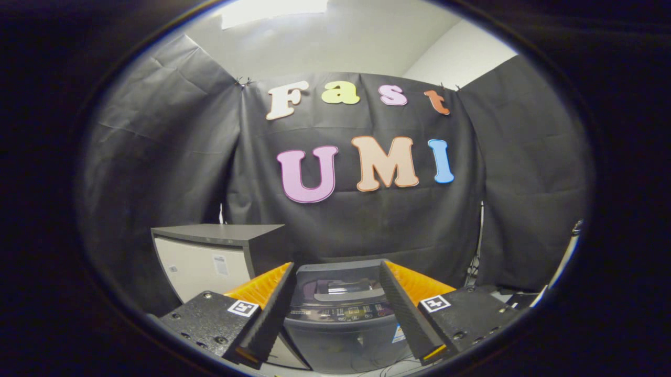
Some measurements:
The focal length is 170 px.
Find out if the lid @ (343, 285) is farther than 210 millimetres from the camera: yes
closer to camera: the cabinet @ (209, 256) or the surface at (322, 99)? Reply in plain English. Between the cabinet @ (209, 256) and the surface at (322, 99), the one that comes first in depth is the cabinet @ (209, 256).
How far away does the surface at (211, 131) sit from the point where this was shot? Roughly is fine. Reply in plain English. The range from the camera to the surface at (211, 131) is 706 millimetres.
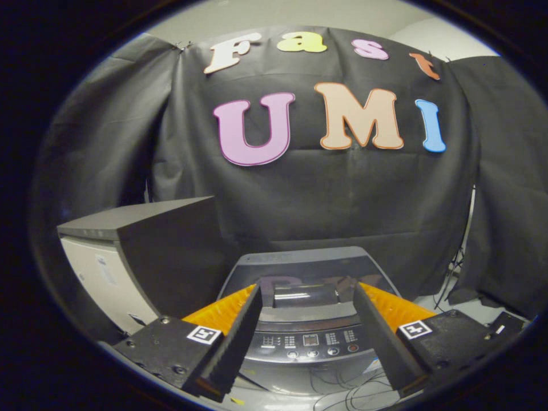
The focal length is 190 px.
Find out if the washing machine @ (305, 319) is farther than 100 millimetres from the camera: yes
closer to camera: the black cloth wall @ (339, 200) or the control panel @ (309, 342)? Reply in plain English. Between the black cloth wall @ (339, 200) and the control panel @ (309, 342), the one that comes first in depth is the control panel.
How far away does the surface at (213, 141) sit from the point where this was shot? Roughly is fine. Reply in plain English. The range from the camera to the surface at (213, 141) is 620 millimetres.
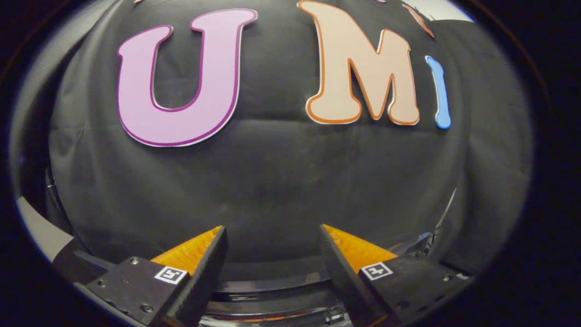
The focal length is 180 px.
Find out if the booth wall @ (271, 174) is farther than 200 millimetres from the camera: yes
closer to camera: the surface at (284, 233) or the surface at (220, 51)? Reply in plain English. Between the surface at (284, 233) and the surface at (220, 51), the one that comes first in depth is the surface at (220, 51).
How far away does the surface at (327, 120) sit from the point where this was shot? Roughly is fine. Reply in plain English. The range from the camera to the surface at (327, 120) is 287 millimetres.
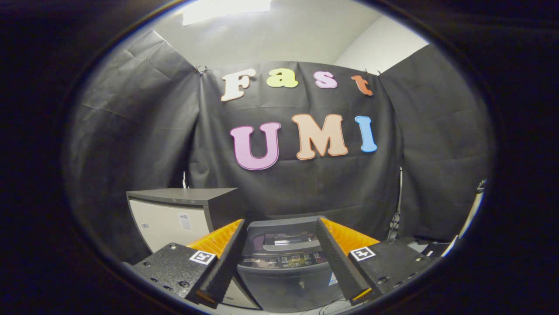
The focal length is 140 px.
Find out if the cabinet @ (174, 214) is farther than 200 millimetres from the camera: yes
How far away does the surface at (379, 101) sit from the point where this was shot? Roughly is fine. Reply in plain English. The range from the camera to the surface at (379, 101) is 861 millimetres.
